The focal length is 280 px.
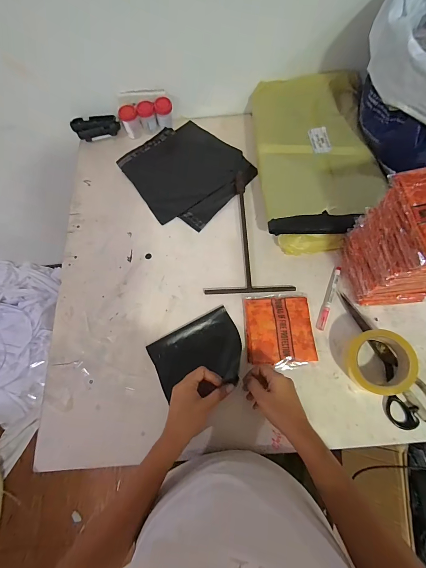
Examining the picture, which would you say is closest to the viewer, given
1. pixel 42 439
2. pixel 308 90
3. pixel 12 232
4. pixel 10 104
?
pixel 42 439

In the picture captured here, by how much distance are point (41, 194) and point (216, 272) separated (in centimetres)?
144.9

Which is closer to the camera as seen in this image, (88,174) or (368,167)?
(368,167)

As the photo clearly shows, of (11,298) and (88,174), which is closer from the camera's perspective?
(88,174)

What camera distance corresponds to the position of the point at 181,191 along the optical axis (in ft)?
2.246

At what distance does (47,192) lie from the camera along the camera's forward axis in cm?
157.5

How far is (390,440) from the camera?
46.5cm

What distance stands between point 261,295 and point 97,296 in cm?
33.8

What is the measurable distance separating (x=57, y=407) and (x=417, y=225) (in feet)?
2.075

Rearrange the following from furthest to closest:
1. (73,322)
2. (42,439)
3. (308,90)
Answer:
(308,90) > (73,322) > (42,439)

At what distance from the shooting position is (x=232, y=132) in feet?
2.423

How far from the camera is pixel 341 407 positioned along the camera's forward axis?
1.596 ft

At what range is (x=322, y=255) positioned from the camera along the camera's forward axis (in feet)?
1.959

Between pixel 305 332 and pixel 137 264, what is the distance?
1.228ft

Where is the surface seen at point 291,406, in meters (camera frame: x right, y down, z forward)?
(0.112, 0.176, 0.402)

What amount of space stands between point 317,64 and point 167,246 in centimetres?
56.0

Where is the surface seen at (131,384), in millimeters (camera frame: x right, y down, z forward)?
(-150, 185, 515)

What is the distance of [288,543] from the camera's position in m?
0.246

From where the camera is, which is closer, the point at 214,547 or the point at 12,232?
the point at 214,547

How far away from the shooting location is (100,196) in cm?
68.0

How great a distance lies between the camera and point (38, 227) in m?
1.613

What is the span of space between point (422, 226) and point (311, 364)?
28.4 centimetres

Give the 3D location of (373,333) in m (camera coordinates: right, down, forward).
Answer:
(0.272, 0.084, 0.475)
